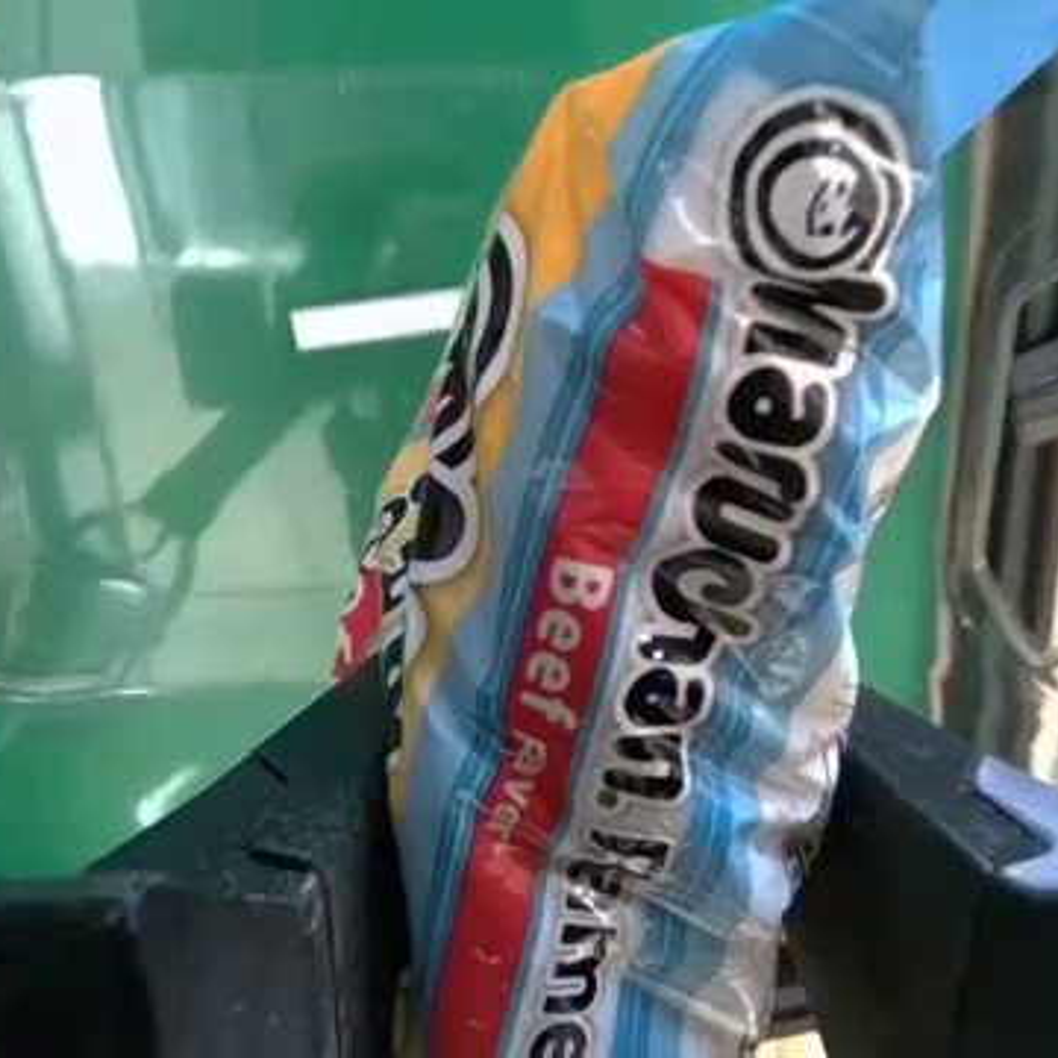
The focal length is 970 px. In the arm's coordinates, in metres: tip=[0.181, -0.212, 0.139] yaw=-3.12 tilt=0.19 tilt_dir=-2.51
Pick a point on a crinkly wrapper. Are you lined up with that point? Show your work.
Crinkly wrapper: pixel (556, 912)
Spot straight below the gripper: (612, 691)
Offset right in the image ≈ -0.014 m
Offset up in the image ≈ 0.000 m
Image right, in the arm's axes = (cos(yaw), sin(yaw)) = (cos(-3.12), sin(-3.12)) = (-1.000, -0.022)
Image up, in the arm's axes = (-sin(yaw), cos(yaw)) = (0.022, -1.000)
Move = offset right * image right + offset up * image up = -0.014 * (-1.000, -0.022) + 0.000 * (0.022, -1.000) = (0.014, 0.000) m
Goal = tip + move = (0.181, -0.212) + (0.014, 0.000) = (0.195, -0.212) m
Distance to move = sqrt(0.014^2 + 0.000^2) = 0.014 m
Lined up (within 0.02 m)? 0.014 < 0.02, so yes
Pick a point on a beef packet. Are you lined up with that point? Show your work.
Beef packet: pixel (598, 736)
Spot straight below the gripper: (612, 691)
Offset right in the image ≈ -0.011 m
Offset up in the image ≈ 0.013 m, after correcting for the viewing angle (in raw pixels, the point is below the landing spot)
Image right, in the arm's axes = (cos(yaw), sin(yaw)) = (cos(-3.12), sin(-3.12)) = (-1.000, -0.022)
Image up, in the arm's axes = (-sin(yaw), cos(yaw)) = (0.022, -1.000)
Move = offset right * image right + offset up * image up = -0.011 * (-1.000, -0.022) + 0.013 * (0.022, -1.000) = (0.011, -0.013) m
Goal = tip + move = (0.181, -0.212) + (0.011, -0.013) = (0.192, -0.225) m
Distance to move = sqrt(0.011^2 + (-0.013)^2) = 0.017 m
Lined up (within 0.02 m)? 0.017 < 0.02, so yes
